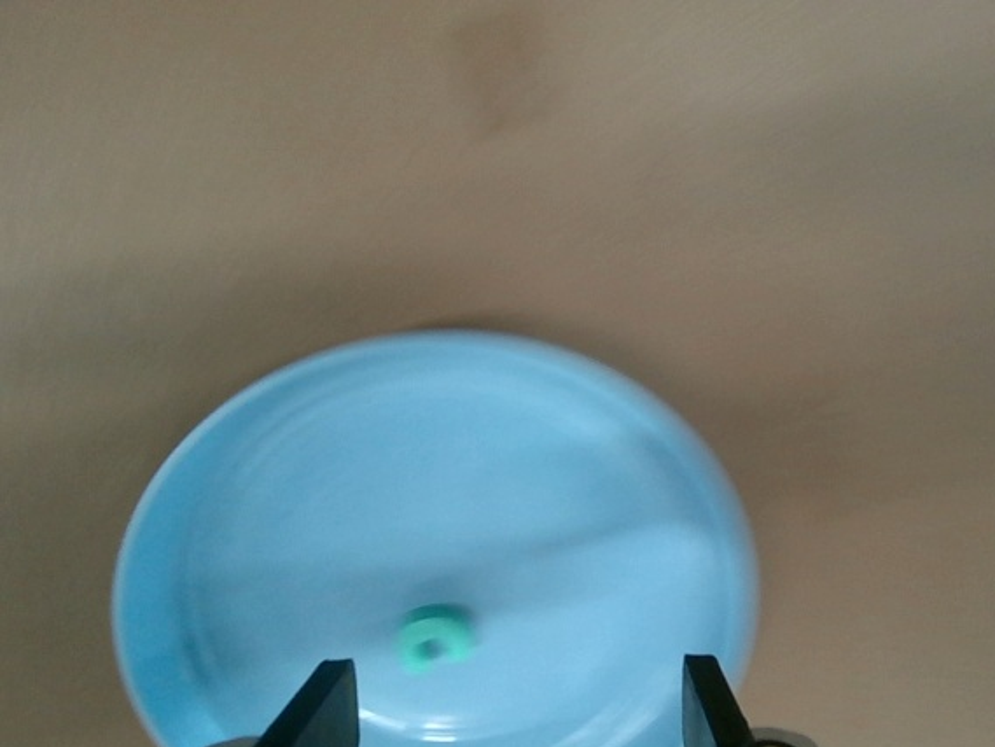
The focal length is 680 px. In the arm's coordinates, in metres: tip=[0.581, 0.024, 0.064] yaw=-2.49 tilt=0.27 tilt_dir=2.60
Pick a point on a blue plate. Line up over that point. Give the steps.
Blue plate: pixel (473, 515)
Going straight down, the gripper lands at: (512, 541)
Error right in the image: about -0.013 m
Error up in the image: about 0.011 m
Image right, in the arm's axes = (cos(yaw), sin(yaw)) = (cos(-2.49), sin(-2.49)) = (-0.795, -0.606)
Image up, in the arm's axes = (-sin(yaw), cos(yaw)) = (0.606, -0.795)
Move = error right * image right + error up * image up = -0.013 * (-0.795, -0.606) + 0.011 * (0.606, -0.795) = (0.017, -0.001) m
Target = tip + move = (0.581, 0.024) + (0.017, -0.001) = (0.598, 0.023) m
Distance to move = sqrt(0.017^2 + (-0.001)^2) = 0.017 m
Lined up before the move (within 0.02 m)? 0.017 < 0.02, so yes
